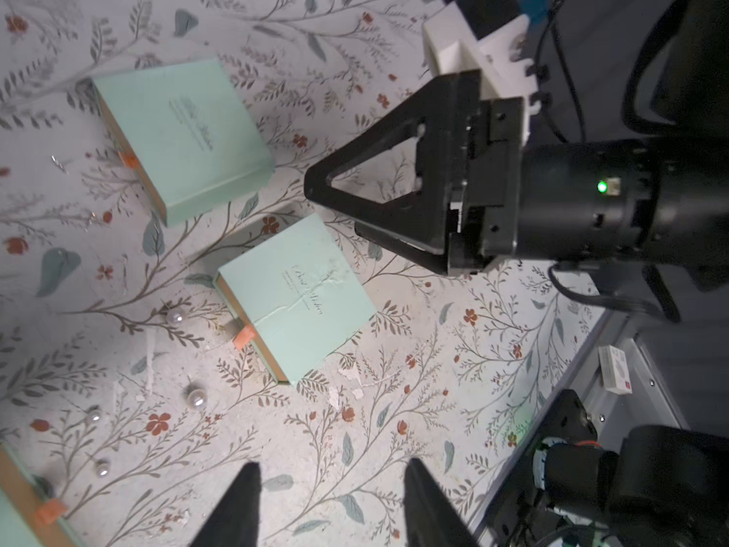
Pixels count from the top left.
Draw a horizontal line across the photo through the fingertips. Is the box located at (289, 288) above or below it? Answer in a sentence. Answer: In the photo, the box located at (289, 288) is above the fingertips.
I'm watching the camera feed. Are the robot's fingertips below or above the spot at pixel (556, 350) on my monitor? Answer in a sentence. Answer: The robot's fingertips appear below the spot at pixel (556, 350) in the image.
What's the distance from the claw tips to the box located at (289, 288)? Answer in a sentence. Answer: The distance from the fingertips to the box located at (289, 288) is 15.5 cm.
